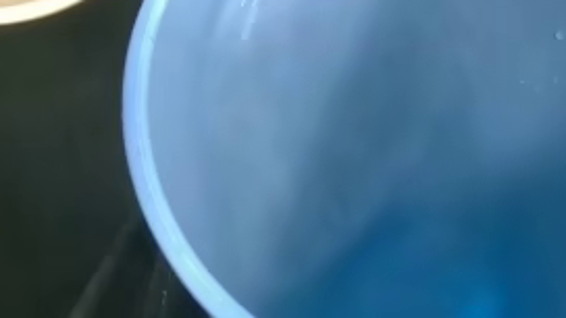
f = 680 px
Input: Quick one: depth of the periwinkle-blue cup at pixel (450,131)?
Output: Approx. 13.0cm.
Input: Is point (515,148) nearer to the camera than point (61,67), or the other way round?
Output: Point (515,148).
Input: Where along the depth axis is point (125,194), counting from the camera?
Output: Approx. 26.5cm.
Input: How far away from the viewer does point (483,177) sit?
Output: Approx. 13.1cm.
Input: At what distance from the camera does point (458,196) appear?
Output: Approx. 13.5cm.
Input: Let me know the depth of point (325,61).
Output: Approx. 12.2cm.
Input: Could you estimate how far point (298,1) is from the camera?
Output: Approx. 11.2cm.
